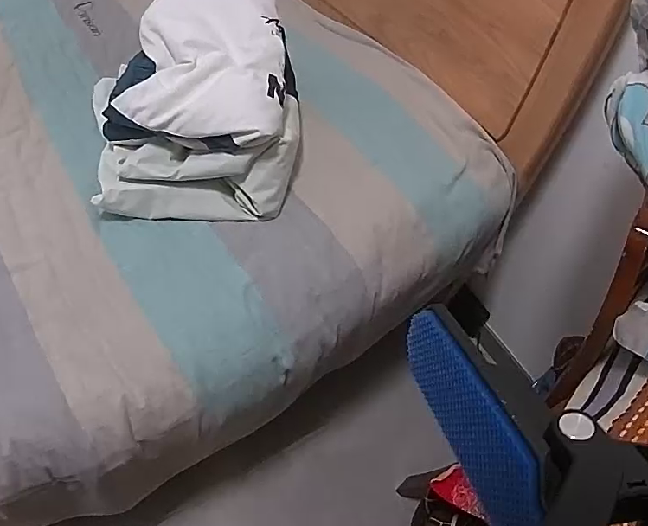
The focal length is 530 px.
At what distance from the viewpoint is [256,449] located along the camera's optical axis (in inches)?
43.06

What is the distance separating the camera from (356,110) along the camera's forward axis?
93.1 cm

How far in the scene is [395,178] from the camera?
2.801 feet

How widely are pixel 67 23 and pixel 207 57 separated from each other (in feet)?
1.74

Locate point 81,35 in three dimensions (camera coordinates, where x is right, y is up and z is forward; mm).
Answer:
(-513, 485, 983)

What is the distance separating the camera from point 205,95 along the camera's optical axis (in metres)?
0.70

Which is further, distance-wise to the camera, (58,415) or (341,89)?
(341,89)

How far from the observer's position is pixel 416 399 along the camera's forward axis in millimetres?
1247

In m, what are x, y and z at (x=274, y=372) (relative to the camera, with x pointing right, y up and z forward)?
(-0.061, -0.147, 0.707)

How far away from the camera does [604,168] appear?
87.2cm

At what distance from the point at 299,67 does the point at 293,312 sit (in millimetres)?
524

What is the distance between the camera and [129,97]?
0.68 metres

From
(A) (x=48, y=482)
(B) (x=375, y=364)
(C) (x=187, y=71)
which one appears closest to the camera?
(A) (x=48, y=482)

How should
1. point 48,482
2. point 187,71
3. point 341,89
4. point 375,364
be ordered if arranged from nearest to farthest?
point 48,482, point 187,71, point 341,89, point 375,364

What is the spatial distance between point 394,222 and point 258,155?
0.23m

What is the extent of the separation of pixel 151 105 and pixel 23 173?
267 mm

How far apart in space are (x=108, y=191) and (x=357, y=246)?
1.200ft

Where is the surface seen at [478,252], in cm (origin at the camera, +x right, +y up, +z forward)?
(29.0, 1.2, 96.9)

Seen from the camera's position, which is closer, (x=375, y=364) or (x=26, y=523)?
(x=26, y=523)

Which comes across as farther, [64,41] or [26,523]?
[64,41]

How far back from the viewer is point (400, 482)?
3.677 feet

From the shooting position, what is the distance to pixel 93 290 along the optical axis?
66.3 cm

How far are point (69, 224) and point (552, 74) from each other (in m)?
0.81
